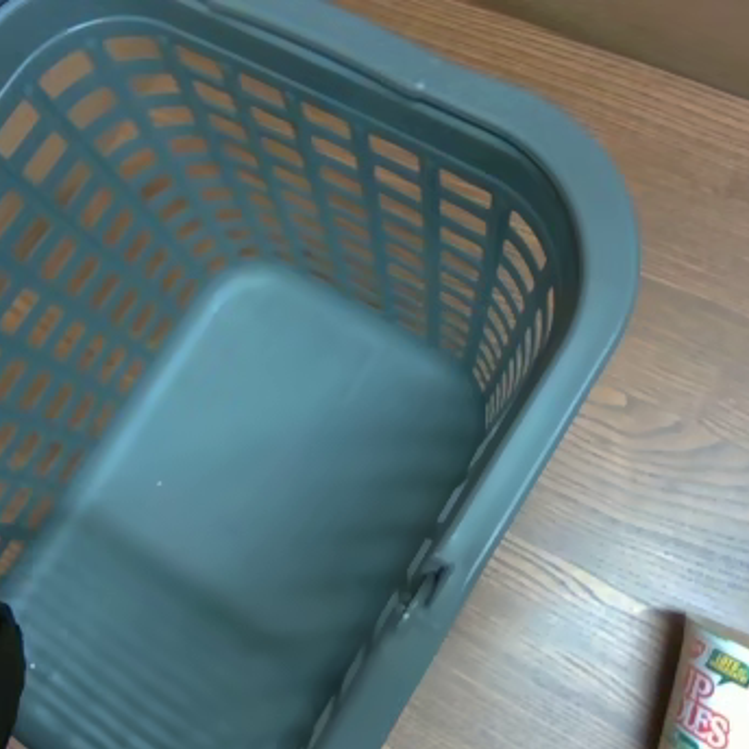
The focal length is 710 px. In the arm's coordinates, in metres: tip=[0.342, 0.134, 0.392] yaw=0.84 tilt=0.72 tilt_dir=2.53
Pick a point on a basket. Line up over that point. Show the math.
Basket: pixel (107, 151)
Going straight down, the gripper lands at: (419, 609)
Gap right in the image ≈ -0.167 m
Gap up in the image ≈ 0.224 m
Image right, in the arm's axes = (cos(yaw), sin(yaw)) = (cos(0.84), sin(0.84)) = (0.667, 0.745)
Image up, in the arm's axes = (-sin(yaw), cos(yaw)) = (-0.745, 0.667)
Move = gap right × image right + gap up × image up = -0.167 × (0.667, 0.745) + 0.224 × (-0.745, 0.667) = (-0.278, 0.025) m
Goal = tip + move = (0.342, 0.134) + (-0.278, 0.025) = (0.064, 0.159) m
Length of the move = √((-0.278)² + 0.025²) = 0.279 m
Already lined up (within 0.02 m)? 0.279 ≥ 0.02, so no
